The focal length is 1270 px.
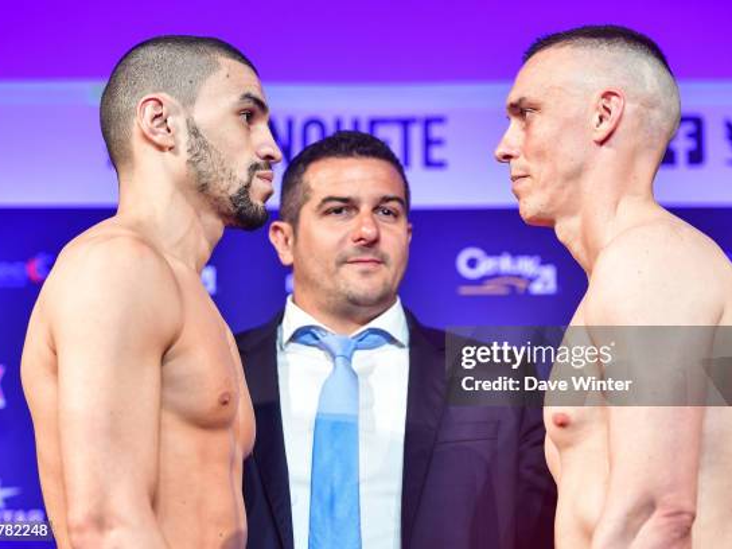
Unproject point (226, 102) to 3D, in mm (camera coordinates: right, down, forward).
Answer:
(-317, -390, 2890)

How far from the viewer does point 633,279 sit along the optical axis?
2.60 m

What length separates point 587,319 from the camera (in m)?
2.70

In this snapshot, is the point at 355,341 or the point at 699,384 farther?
the point at 355,341

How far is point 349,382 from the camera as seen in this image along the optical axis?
3.67m

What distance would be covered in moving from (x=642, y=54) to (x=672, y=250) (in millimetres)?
583

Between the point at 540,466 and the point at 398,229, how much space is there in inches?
32.8

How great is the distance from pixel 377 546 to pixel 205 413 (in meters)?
1.08

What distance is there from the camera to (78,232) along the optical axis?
4.29 meters

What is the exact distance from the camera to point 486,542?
3.59 metres

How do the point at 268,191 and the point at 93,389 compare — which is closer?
the point at 93,389

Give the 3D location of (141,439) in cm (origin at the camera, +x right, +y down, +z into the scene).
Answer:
(-43, 32, 245)

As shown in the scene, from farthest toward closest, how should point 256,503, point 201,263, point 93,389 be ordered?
point 256,503, point 201,263, point 93,389

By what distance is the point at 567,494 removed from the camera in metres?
2.80

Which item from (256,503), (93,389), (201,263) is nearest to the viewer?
(93,389)

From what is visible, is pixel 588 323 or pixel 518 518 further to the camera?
pixel 518 518

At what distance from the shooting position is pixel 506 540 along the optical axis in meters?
3.61

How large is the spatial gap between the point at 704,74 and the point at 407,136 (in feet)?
3.40

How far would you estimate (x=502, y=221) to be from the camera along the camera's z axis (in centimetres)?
430

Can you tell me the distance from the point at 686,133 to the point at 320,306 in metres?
1.42

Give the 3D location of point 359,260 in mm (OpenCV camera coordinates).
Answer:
(-18, -43, 3842)

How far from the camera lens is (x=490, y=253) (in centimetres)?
428

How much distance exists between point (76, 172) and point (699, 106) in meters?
2.13
